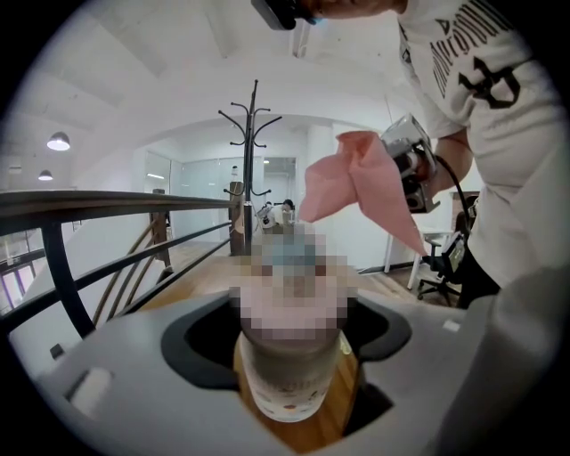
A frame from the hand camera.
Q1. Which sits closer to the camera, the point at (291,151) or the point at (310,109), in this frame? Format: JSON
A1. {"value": "point at (310,109)"}

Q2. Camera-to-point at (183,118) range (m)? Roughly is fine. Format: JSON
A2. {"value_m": 1.3}

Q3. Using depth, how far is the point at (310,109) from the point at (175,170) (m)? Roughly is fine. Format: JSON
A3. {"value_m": 3.7}

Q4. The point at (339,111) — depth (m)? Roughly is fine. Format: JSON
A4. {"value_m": 1.4}

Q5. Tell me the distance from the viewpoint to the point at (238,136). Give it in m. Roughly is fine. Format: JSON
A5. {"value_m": 2.9}

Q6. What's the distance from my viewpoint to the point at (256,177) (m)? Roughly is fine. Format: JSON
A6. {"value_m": 3.3}

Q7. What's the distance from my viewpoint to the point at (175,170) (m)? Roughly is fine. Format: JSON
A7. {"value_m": 2.9}

